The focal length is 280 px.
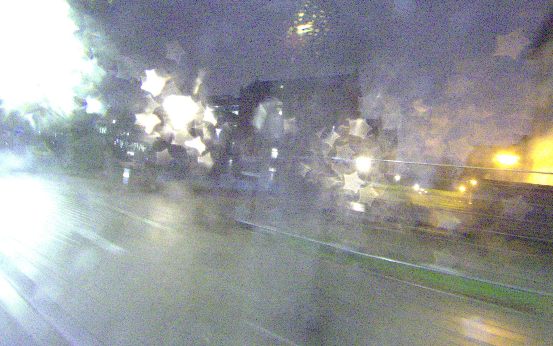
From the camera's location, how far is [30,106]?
20.4m

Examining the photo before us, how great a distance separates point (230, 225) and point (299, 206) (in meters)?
7.15

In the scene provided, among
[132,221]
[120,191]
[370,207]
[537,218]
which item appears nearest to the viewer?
[132,221]

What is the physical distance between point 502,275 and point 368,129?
8.76 meters

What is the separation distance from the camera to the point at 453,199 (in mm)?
12053

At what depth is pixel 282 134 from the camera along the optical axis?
51.3 meters

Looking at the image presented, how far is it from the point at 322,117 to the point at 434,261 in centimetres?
553

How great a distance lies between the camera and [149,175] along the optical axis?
77.3ft

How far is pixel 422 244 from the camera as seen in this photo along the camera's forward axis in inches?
328

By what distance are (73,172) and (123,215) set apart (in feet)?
51.1

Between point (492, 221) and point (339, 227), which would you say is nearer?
point (339, 227)

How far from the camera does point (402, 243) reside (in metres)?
8.13

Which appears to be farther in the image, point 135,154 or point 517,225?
point 135,154

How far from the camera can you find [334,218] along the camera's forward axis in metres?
12.2

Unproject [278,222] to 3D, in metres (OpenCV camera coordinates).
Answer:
(0.04, 1.44, 10.13)

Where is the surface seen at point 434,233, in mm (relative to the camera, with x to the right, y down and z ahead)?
(6015, 1948, 10884)

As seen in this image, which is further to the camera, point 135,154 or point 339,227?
point 135,154

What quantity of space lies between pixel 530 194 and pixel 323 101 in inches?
492

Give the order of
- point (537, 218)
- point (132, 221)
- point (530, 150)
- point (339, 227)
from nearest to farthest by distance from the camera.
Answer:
point (132, 221) < point (339, 227) < point (537, 218) < point (530, 150)

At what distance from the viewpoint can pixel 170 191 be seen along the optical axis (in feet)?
58.4

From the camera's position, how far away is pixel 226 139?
59.4 metres

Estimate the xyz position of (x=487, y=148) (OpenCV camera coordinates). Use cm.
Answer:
(4345, -653, 5899)

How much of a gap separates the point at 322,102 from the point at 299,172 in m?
0.56
